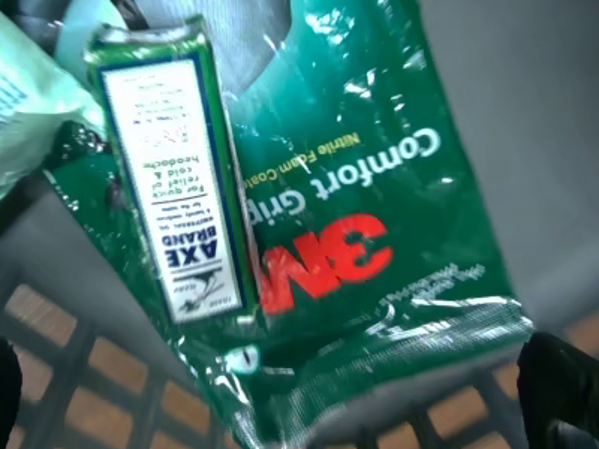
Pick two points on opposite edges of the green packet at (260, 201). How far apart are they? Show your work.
Actual span ~ 12.9 cm
Endpoints: (119, 271), (447, 111)
Span in the image = sqrt((447 - 119)**2 + (271 - 111)**2) = 365 px
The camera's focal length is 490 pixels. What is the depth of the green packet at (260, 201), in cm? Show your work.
Distance from the camera = focal length * actual span / span in the image = 490 * 12.9 / 365 = 17.3 cm
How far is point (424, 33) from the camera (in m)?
0.149
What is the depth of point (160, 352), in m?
0.202
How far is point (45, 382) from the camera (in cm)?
16.0
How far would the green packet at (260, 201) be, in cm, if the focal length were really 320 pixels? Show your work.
Distance from the camera = focal length * actual span / span in the image = 320 * 12.9 / 365 = 11.3 cm
